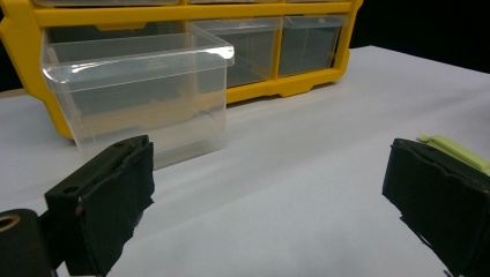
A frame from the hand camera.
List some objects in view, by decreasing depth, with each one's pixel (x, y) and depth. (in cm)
1. light green plastic object: [439, 142]; 25.3 cm
2. yellow drawer organizer: [23, 22]; 18.1 cm

